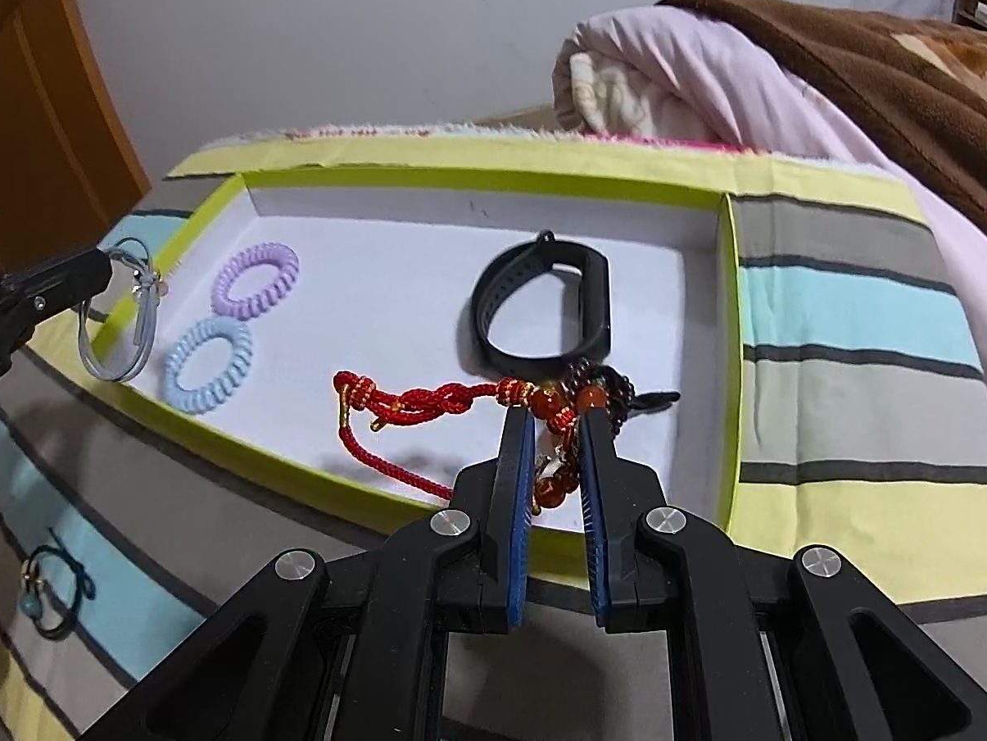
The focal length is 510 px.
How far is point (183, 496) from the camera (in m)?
0.154
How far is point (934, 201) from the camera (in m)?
0.312
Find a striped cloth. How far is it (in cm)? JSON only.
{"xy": [871, 451], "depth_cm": 14.8}
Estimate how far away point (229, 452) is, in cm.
14.6
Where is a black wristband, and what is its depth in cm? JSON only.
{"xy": [534, 259], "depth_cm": 21.3}
